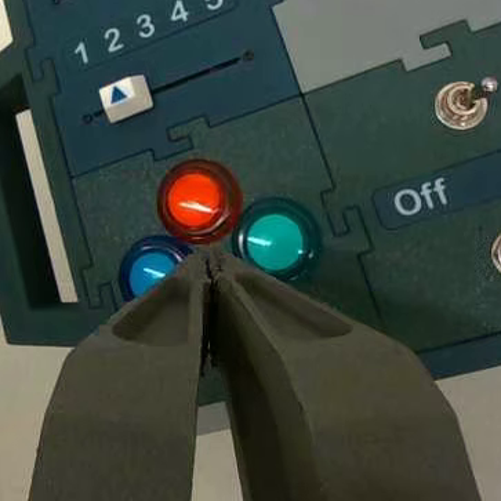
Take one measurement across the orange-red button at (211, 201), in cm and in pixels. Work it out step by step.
Physical size ≈ 3.2 cm
Endpoints: (158, 201), (242, 201)
Size in the image = 242 − 158 = 84 px
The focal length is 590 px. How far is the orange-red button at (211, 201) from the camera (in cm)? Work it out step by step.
Depth = focal length × physical size / size in the image = 590 × 3.2 / 84 = 22.5 cm
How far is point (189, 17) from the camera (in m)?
0.235
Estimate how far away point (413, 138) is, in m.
0.205
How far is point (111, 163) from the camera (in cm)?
23.7
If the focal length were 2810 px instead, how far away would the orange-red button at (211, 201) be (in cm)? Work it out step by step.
Depth = focal length × physical size / size in the image = 2810 × 3.2 / 84 = 107.0 cm
